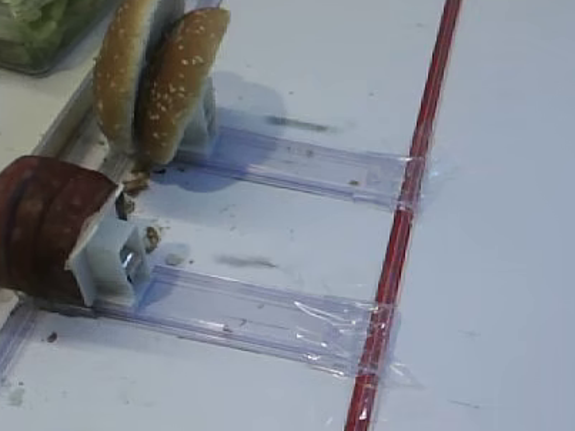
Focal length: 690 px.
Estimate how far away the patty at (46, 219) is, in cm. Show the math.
Physical span ~ 6.2 cm
Edge pixels: (22, 293), (66, 162)
Span in pixels = sqrt((66 - 22)**2 + (293 - 162)**2) = 138 px
Depth = focal length * physical span / span in pixels = 690 * 6.2 / 138 = 31.0 cm
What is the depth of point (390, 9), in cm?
49.9
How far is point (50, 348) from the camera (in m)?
0.324
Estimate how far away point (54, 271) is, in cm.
30.1
